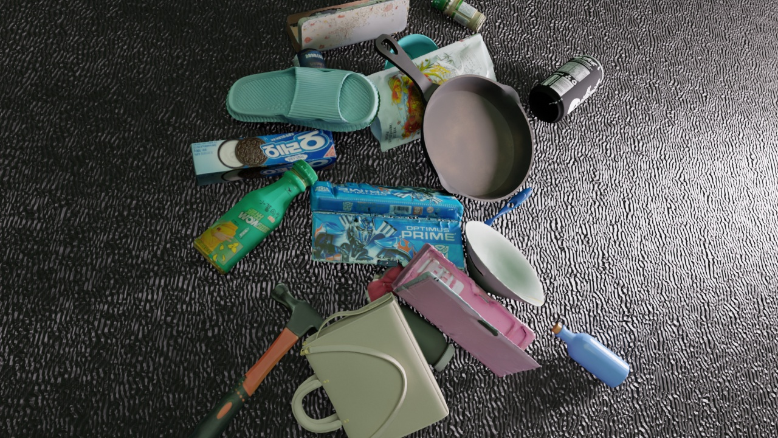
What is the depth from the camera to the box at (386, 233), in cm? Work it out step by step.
Edges: (312, 221), (461, 229)
Actual size across the view ≈ 23.6 cm
Size in pixels = sqrt((461 - 312)^2 + (229 - 221)^2) = 149 px
Focal length ≈ 560 px
Depth = focal length * actual size / size in pixels = 560 * 23.6 / 149 = 88.7 cm
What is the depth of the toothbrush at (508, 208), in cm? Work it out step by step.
Edges: (486, 224), (532, 188)
Actual size across the view ≈ 10.5 cm
Size in pixels = sqrt((532 - 486)^2 + (224 - 188)^2) = 58 px
Depth = focal length * actual size / size in pixels = 560 * 10.5 / 58 = 101.4 cm
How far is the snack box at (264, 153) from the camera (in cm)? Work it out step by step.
Edges: (193, 164), (335, 146)
Actual size across the view ≈ 23.3 cm
Size in pixels = sqrt((335 - 193)^2 + (164 - 146)^2) = 143 px
Depth = focal length * actual size / size in pixels = 560 * 23.3 / 143 = 91.2 cm
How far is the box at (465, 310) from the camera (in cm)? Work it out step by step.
Edges: (408, 263), (535, 369)
Actual size across the view ≈ 24.2 cm
Size in pixels = sqrt((535 - 408)^2 + (369 - 263)^2) = 165 px
Depth = focal length * actual size / size in pixels = 560 * 24.2 / 165 = 82.1 cm
